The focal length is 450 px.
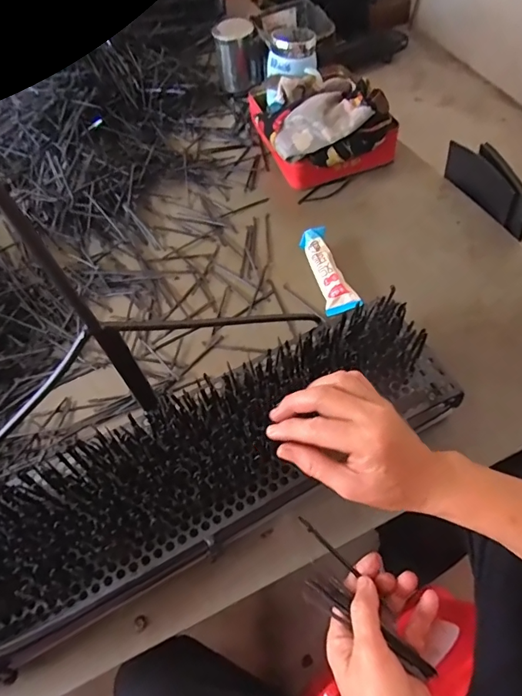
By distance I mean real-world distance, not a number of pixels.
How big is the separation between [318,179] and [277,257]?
0.178m

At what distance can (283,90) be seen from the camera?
750 millimetres

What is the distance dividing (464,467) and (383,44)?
85.21 inches

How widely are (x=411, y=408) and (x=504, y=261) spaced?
31.5 centimetres

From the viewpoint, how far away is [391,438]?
315 mm

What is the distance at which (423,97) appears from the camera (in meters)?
1.619

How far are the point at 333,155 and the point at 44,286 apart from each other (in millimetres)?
487

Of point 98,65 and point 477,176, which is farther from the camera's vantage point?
point 98,65

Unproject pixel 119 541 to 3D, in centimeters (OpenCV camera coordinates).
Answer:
(-12.8, 17.4, 40.3)

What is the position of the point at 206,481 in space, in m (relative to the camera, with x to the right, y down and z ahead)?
(-0.052, 0.127, 0.425)

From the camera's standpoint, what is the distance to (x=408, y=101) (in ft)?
5.381

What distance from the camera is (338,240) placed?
68.5 cm

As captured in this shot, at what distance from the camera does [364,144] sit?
679 mm

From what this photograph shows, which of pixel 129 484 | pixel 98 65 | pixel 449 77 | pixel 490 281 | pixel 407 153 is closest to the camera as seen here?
pixel 129 484

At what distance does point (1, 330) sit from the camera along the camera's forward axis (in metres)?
0.621

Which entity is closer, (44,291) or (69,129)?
(44,291)

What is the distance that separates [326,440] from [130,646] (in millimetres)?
315

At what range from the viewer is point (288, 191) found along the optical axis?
0.757 m

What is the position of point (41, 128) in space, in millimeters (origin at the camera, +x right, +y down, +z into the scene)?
(-410, -410, 833)

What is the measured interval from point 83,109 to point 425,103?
4.308 feet

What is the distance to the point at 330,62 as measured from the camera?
87.6cm

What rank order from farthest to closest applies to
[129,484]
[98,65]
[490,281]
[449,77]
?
[449,77]
[98,65]
[490,281]
[129,484]

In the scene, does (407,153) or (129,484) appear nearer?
(129,484)
